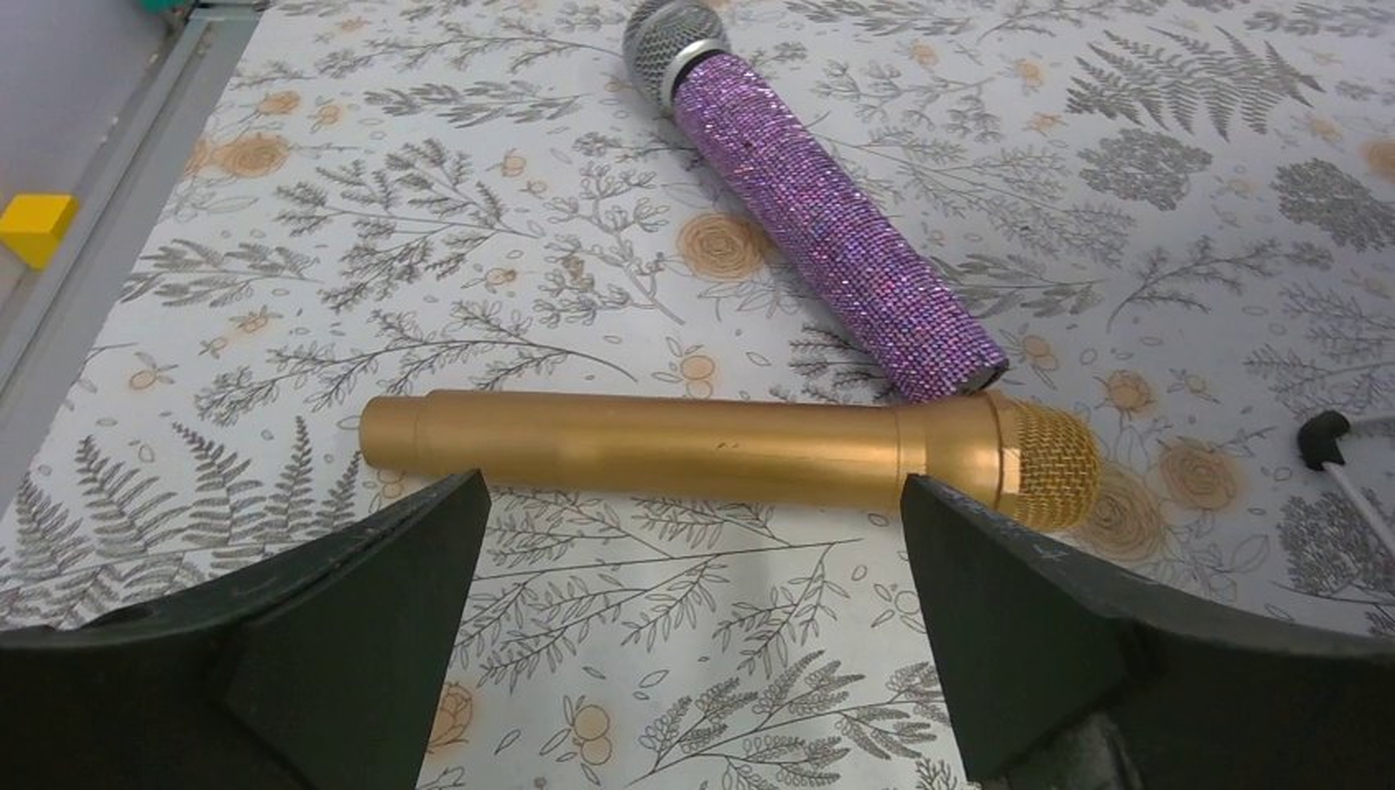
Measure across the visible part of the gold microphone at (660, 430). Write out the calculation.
Real size ≈ 22.9 cm
Edges: (368, 405), (1099, 468)
Apparent size = √((1099 - 368)² + (468 - 405)²) = 734 px
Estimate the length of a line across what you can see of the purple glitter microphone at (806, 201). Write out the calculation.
Real size ≈ 3.6 cm
Edges: (770, 233), (841, 172)
Apparent size = √((841 - 770)² + (233 - 172)²) = 94 px
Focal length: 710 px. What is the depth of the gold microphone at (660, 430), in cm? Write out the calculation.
Depth = focal length · real size / apparent size = 710 · 22.9 / 734 = 22.2 cm
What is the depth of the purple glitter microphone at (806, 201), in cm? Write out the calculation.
Depth = focal length · real size / apparent size = 710 · 3.6 / 94 = 27.2 cm
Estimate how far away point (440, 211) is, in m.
0.312
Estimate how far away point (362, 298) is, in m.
0.286
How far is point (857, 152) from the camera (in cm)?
34.6
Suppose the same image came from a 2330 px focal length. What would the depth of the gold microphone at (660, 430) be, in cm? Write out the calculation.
Depth = focal length · real size / apparent size = 2330 · 22.9 / 734 = 72.7 cm
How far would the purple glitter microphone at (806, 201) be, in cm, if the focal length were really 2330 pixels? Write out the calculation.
Depth = focal length · real size / apparent size = 2330 · 3.6 / 94 = 89.2 cm
